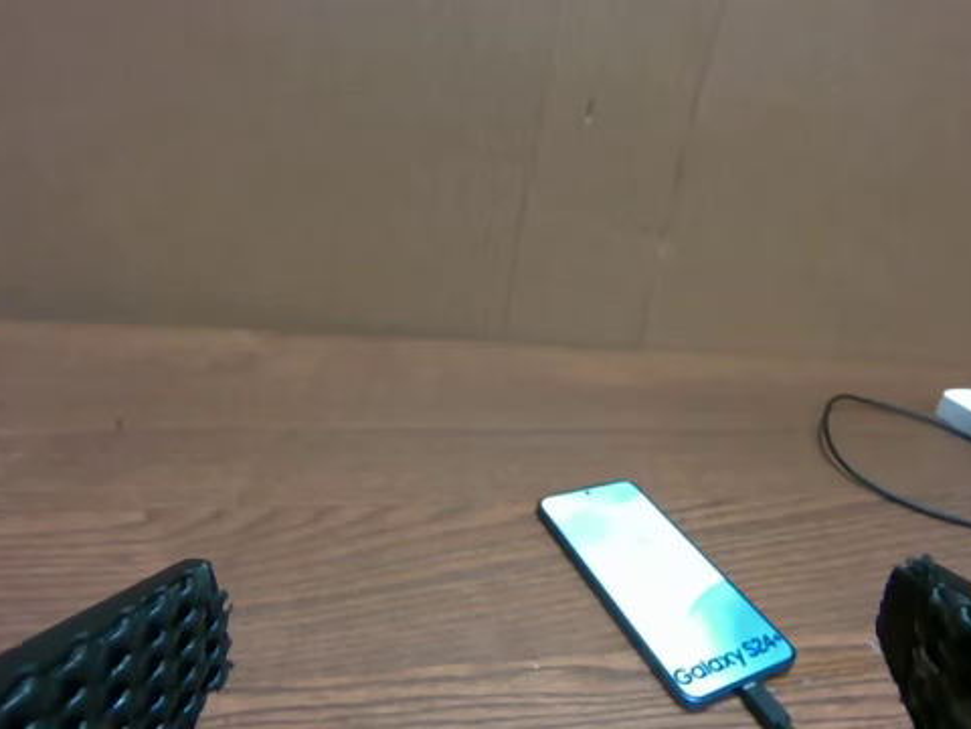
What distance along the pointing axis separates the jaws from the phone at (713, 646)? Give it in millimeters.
Approximately 165 millimeters

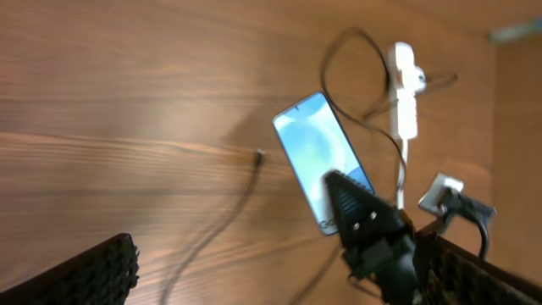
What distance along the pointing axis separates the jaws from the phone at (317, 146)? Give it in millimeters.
Approximately 224 millimeters

